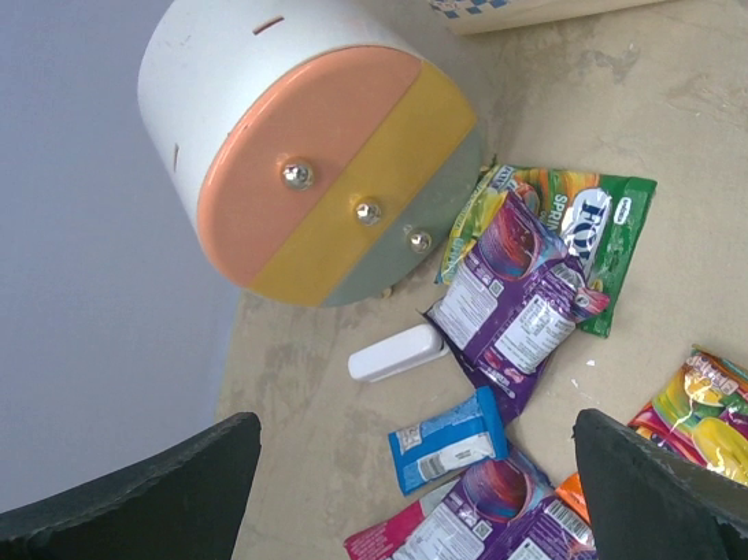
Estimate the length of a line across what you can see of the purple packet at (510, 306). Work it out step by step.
Physical size ≈ 14.3 cm
Edges: (462, 367), (562, 243)
Apparent size = √((562 - 462)² + (367 - 243)²) = 159 px
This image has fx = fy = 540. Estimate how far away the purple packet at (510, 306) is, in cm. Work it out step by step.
Depth = focal length × physical size / apparent size = 540 × 14.3 / 159 = 48.6 cm
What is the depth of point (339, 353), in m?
0.596
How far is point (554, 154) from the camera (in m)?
0.499
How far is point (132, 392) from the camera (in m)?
0.619
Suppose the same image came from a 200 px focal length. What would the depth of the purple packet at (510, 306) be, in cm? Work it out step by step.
Depth = focal length × physical size / apparent size = 200 × 14.3 / 159 = 18.0 cm
